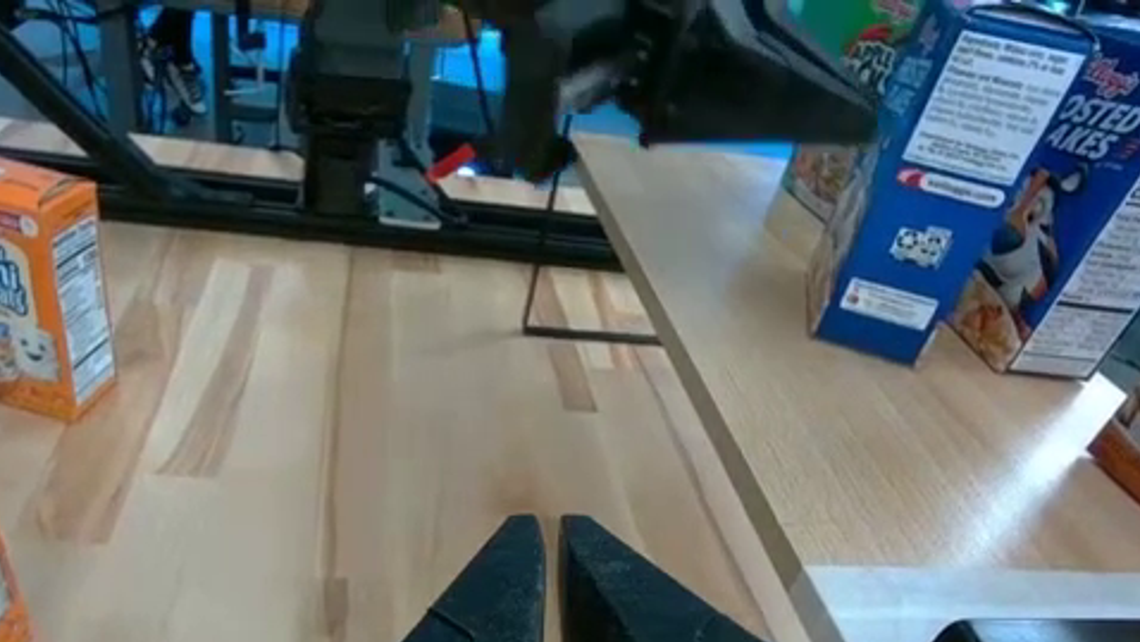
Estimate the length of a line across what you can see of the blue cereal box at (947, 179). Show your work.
Actual span ≈ 5.0 cm
Opposite edges: (875, 141), (1006, 211)
Span in pixels = √((1006 - 875)² + (211 - 141)²) = 149 px
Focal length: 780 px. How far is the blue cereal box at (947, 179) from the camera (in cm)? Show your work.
Distance = focal length · actual span / span in pixels = 780 · 5.0 / 149 = 26.2 cm
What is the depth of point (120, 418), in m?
0.425
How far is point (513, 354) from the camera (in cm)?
54.3
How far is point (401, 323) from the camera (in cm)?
55.0
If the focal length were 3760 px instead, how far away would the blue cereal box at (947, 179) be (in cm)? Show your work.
Distance = focal length · actual span / span in pixels = 3760 · 5.0 / 149 = 126.2 cm
